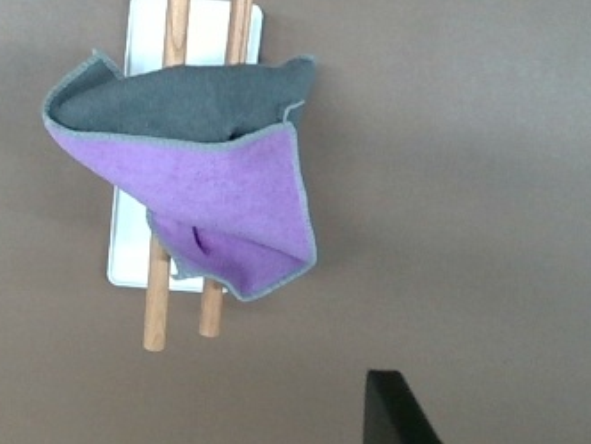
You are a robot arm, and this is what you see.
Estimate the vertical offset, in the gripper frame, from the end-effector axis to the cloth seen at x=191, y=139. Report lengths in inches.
up: 1.8 in
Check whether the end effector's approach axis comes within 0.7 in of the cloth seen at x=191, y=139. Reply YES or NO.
NO
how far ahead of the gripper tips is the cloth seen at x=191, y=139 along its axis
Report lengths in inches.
10.1 in
